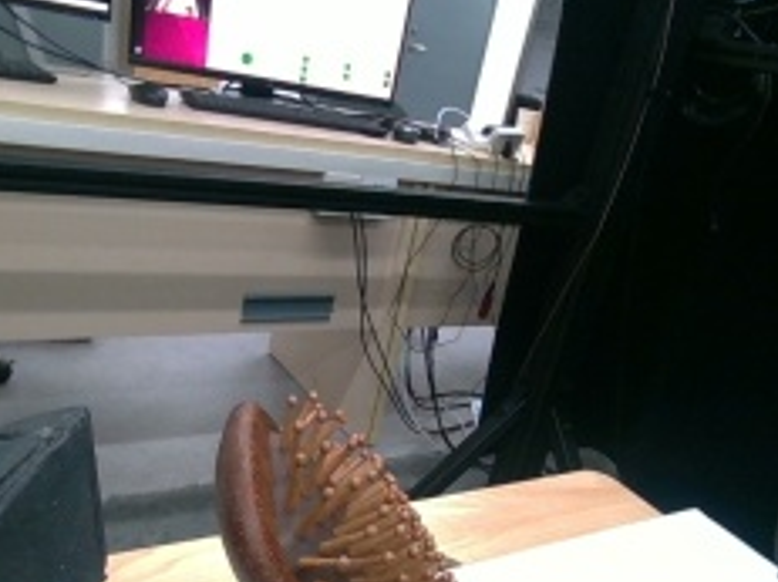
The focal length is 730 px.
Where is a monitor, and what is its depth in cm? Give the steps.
Pixel: (298, 38)
Edges: (129, 45), (402, 45)
Span in pixels = 402 - 129 = 273 px
Physical span ≈ 61.9 cm
Distance = focal length * physical span / span in pixels = 730 * 61.9 / 273 = 165.5 cm
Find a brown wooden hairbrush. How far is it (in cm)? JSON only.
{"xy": [338, 563], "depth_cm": 16.4}
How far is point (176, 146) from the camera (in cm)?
126.3
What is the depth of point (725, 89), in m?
1.298
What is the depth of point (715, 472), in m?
1.449
